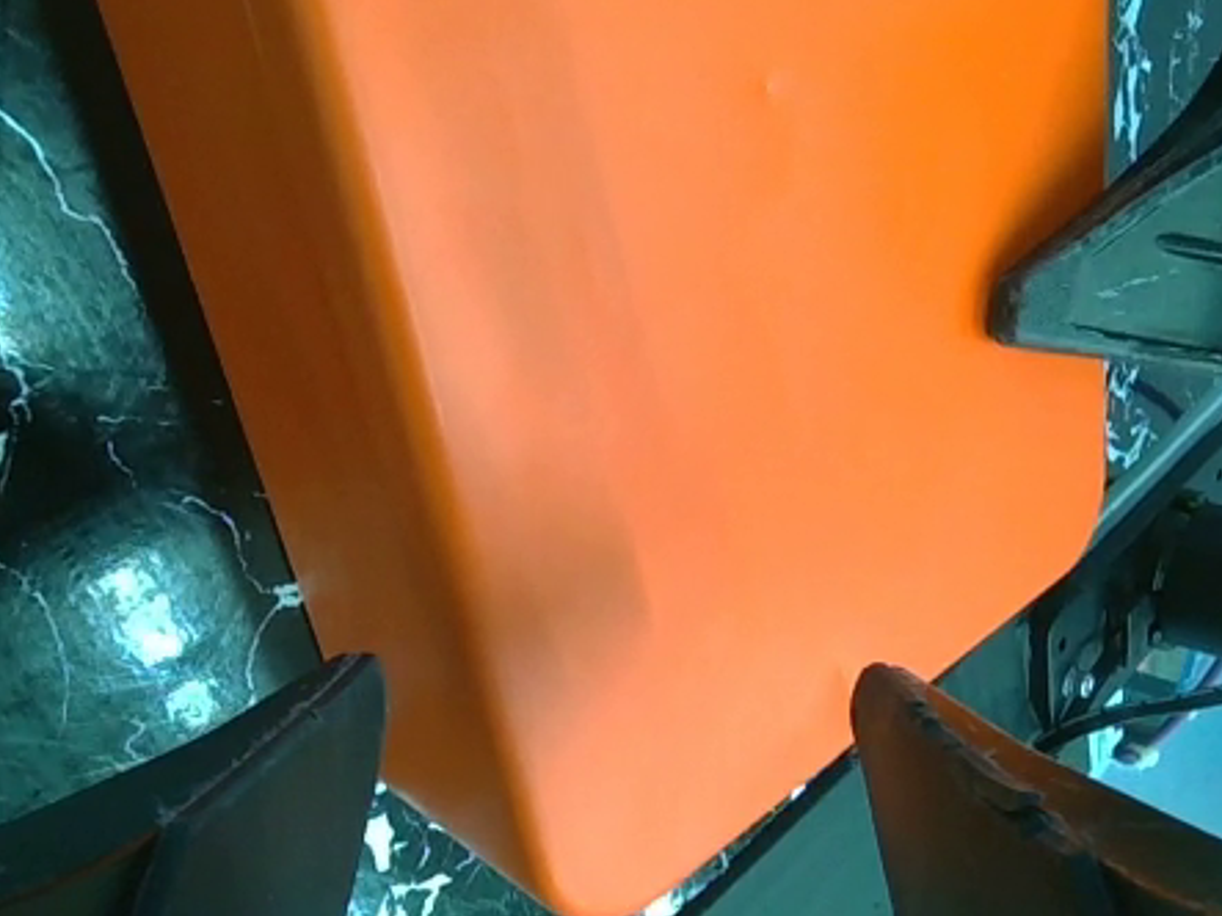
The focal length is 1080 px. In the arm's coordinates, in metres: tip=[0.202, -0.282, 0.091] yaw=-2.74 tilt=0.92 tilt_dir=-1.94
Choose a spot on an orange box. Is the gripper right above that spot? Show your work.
Orange box: pixel (602, 208)
Spot straight below the gripper: (552, 666)
Offset right in the image ≈ 0.009 m
Offset up in the image ≈ 0.066 m
Image right, in the arm's axes = (cos(yaw), sin(yaw)) = (cos(-2.74), sin(-2.74)) = (-0.920, -0.391)
Image up, in the arm's axes = (-sin(yaw), cos(yaw)) = (0.391, -0.920)
Move = offset right × image right + offset up × image up = 0.009 × (-0.920, -0.391) + 0.066 × (0.391, -0.920) = (0.018, -0.064) m
New position = tip + move = (0.202, -0.282) + (0.018, -0.064) = (0.220, -0.346) m
Distance to move = √(0.018² + (-0.064)²) = 0.066 m
Lined up (within 0.02 m)? 0.066 ≥ 0.02, so no
